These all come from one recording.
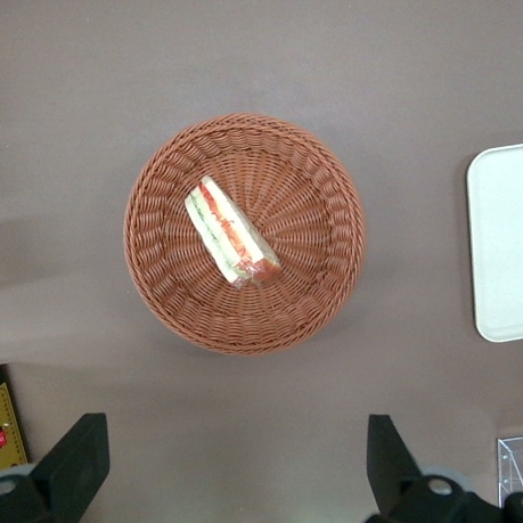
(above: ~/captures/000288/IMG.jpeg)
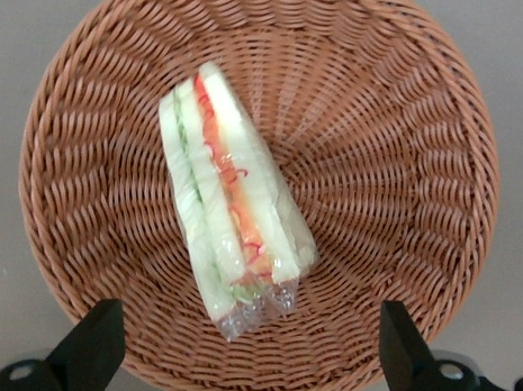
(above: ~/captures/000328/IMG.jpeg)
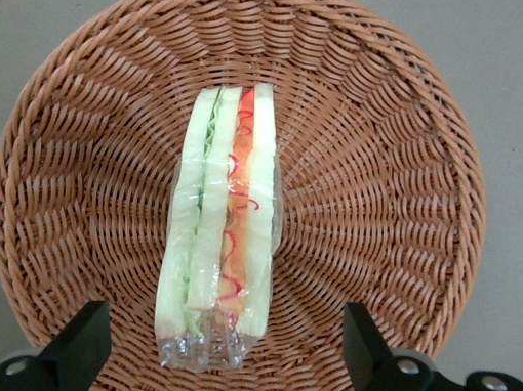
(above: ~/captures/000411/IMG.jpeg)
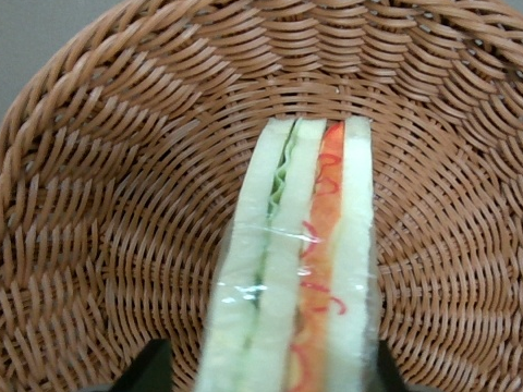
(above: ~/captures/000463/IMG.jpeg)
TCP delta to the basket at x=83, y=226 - 9 cm left; 4 cm up; 5 cm forward.
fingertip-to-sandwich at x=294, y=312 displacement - 1 cm right; 3 cm up; 3 cm back.
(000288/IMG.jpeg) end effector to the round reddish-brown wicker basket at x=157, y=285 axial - 40 cm.
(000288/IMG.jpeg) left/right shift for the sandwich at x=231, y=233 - 3 cm left.
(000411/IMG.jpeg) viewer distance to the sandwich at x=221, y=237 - 18 cm.
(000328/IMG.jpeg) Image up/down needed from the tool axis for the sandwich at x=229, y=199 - Up.
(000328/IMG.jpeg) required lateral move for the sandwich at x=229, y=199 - Left.
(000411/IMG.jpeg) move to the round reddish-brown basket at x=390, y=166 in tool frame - 10 cm right; 4 cm up; 12 cm forward.
